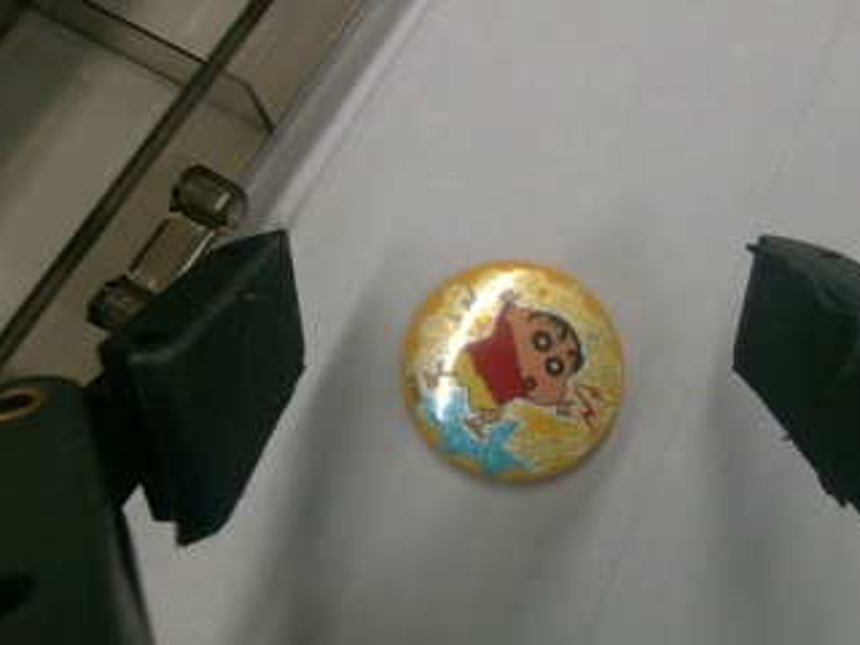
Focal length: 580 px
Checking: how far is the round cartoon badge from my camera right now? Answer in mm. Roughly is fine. 112 mm
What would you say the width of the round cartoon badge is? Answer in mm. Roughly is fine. 42 mm
